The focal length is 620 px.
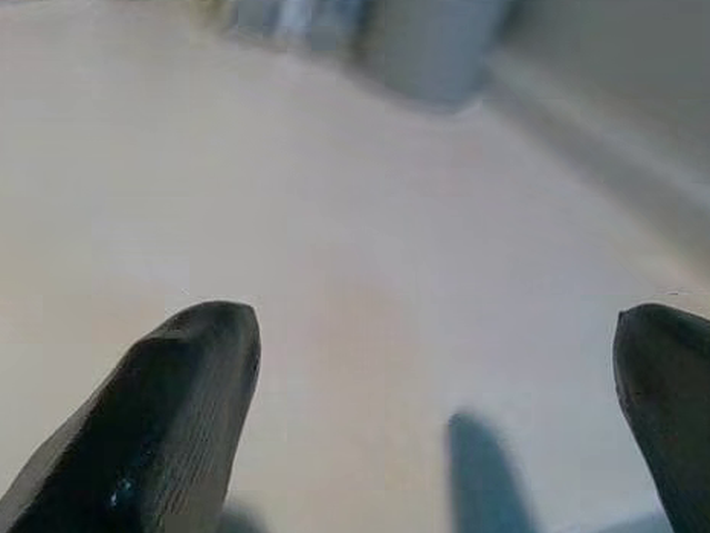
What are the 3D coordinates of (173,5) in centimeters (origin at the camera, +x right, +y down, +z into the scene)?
(-12.1, -17.5, 41.8)

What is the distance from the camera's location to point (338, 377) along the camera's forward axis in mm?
155

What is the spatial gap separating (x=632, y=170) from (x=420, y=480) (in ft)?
0.838

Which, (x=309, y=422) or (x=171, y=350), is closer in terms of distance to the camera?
(x=171, y=350)

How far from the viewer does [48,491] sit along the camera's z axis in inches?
2.36

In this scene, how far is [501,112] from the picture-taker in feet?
1.349

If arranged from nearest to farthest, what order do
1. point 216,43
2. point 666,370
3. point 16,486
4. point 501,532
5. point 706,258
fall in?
point 16,486 → point 666,370 → point 501,532 → point 706,258 → point 216,43

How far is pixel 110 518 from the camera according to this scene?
0.058 m

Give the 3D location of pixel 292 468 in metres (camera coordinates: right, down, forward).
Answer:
(-0.013, 0.042, 0.128)

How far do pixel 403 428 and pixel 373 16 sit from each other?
1.034 ft

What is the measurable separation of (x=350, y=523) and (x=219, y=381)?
0.178ft

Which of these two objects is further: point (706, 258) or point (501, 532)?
point (706, 258)

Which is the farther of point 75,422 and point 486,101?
point 486,101

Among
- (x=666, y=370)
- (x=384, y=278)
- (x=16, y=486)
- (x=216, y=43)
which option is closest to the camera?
(x=16, y=486)

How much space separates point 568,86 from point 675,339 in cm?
32.9

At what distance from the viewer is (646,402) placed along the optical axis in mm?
90

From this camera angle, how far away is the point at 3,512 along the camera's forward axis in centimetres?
6.1

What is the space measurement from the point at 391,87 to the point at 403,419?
0.288 meters

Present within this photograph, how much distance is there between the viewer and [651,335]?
89 mm

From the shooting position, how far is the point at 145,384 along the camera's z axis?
71 millimetres

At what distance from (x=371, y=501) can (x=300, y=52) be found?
34.8 cm

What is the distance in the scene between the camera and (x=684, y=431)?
0.079 m

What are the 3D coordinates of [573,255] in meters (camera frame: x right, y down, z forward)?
(0.096, -0.005, 0.267)
